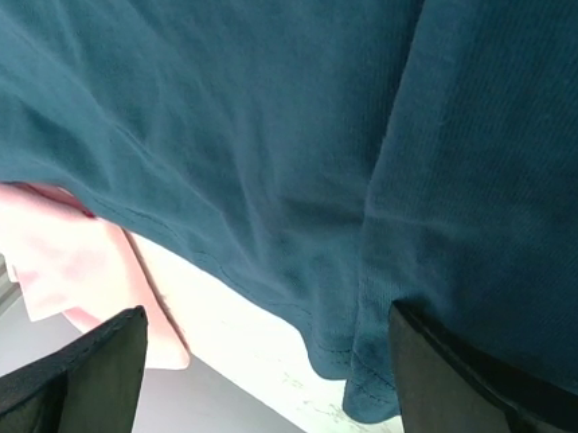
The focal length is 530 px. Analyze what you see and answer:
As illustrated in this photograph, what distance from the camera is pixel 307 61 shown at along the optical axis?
0.103 meters

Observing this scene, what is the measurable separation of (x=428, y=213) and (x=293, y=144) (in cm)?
3.5

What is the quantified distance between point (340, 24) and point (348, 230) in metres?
0.053

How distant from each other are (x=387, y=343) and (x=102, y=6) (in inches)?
4.53

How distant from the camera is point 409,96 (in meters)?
0.092

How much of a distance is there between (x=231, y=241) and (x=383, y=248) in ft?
0.219

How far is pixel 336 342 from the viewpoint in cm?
16.8

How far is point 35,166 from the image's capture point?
0.678 ft

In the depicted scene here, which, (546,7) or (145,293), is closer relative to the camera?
(546,7)

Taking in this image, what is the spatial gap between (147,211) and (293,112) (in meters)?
0.093

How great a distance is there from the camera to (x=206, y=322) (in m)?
0.306

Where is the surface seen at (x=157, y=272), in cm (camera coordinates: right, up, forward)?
(-7.2, -3.1, 28.8)

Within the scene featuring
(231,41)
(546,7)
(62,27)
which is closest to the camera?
(546,7)

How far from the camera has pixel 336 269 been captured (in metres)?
0.146

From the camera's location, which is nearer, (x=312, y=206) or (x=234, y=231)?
(x=312, y=206)

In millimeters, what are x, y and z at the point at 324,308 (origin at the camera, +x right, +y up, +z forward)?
(11, -28, 162)

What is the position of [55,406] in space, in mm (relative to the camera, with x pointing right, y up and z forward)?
(-38, -31, 84)

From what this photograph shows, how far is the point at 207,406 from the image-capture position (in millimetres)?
444

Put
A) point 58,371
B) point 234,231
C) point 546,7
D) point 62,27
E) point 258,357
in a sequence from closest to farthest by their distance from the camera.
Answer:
point 546,7, point 58,371, point 62,27, point 234,231, point 258,357

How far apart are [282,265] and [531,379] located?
0.270 ft

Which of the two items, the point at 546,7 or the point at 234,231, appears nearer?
the point at 546,7

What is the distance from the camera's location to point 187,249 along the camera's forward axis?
20.4cm

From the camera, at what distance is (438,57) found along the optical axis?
0.083m
